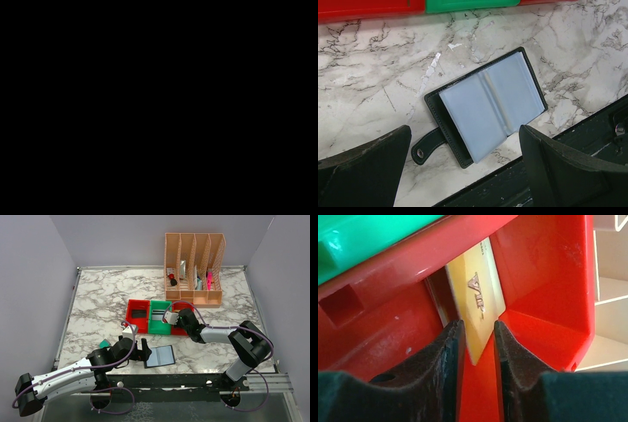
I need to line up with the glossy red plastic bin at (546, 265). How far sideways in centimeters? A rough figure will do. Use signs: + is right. 4
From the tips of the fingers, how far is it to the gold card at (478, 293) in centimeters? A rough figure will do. 4
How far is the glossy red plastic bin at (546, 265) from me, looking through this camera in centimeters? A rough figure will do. 17
